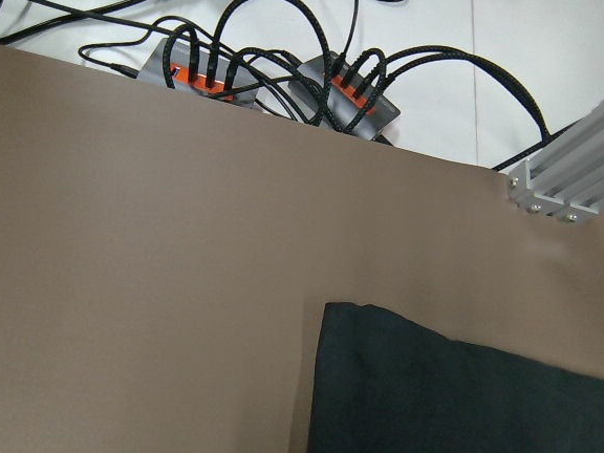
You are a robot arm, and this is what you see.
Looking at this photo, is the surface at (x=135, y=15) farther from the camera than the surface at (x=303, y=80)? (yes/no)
yes
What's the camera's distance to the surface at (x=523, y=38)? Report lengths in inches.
24 inches
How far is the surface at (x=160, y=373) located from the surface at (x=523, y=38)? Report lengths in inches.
23 inches
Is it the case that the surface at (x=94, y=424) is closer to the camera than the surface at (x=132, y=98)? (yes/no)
yes
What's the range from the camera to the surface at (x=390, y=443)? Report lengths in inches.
12 inches
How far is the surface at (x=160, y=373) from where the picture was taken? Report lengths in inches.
11 inches
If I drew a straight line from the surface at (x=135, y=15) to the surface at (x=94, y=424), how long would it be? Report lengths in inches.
15 inches
